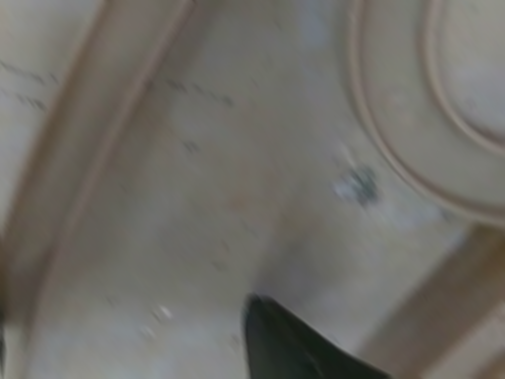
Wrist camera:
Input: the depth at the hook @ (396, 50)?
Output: 133 mm
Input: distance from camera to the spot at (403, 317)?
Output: 153 mm
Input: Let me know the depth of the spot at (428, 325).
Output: 154 mm
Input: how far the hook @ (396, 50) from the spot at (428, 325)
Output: 63 mm
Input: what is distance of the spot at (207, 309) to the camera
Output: 151 mm
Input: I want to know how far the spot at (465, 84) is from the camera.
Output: 136 mm
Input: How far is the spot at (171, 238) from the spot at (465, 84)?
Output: 67 mm
